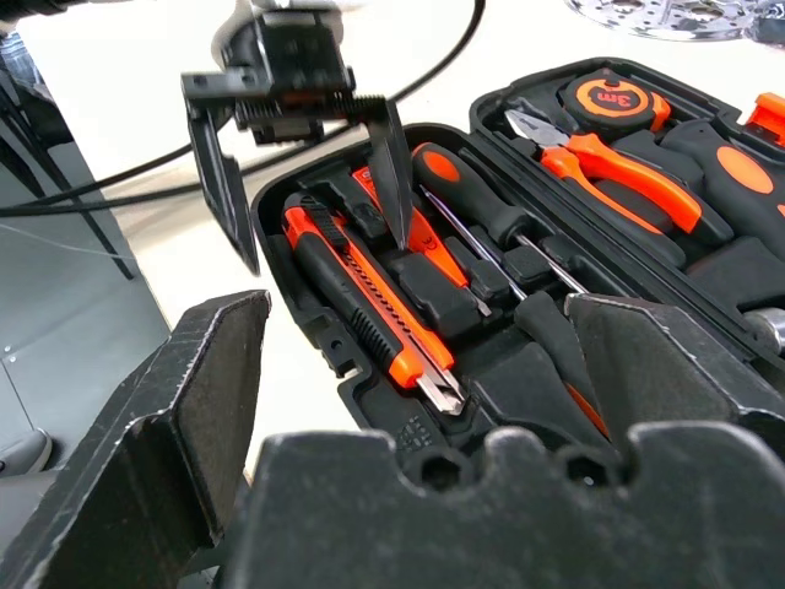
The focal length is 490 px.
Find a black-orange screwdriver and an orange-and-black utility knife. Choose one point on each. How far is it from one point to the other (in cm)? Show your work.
Black-orange screwdriver: at (423, 239), depth ≈ 25.1 cm
Orange-and-black utility knife: at (334, 258), depth ≈ 23.8 cm
Difference across the image ≈ 4.5 cm
Depth difference = 25.1 − 23.8 = 1.3 cm
Total distance = √(difference across the image² + depth difference²) = √(4.5² + 1.3²) = 4.7 cm
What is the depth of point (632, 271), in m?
0.223
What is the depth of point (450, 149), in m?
0.301
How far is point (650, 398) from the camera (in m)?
0.073
